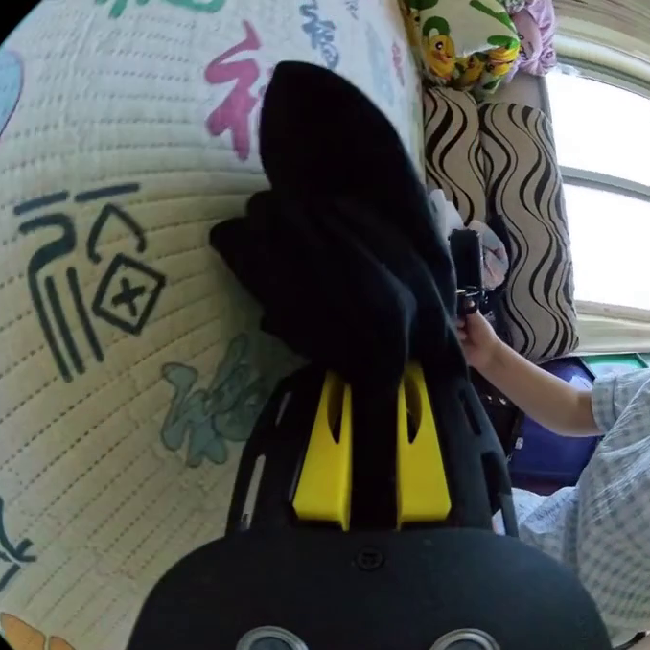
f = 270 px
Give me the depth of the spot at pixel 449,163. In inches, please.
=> 25.7 inches
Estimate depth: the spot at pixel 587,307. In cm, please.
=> 92.2 centimeters
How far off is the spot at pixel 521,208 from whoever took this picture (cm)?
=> 63.6 centimeters
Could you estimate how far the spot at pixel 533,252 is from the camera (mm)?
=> 659 millimeters
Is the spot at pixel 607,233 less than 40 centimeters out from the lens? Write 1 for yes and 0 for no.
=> 0
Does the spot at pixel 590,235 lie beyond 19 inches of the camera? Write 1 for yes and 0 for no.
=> 1
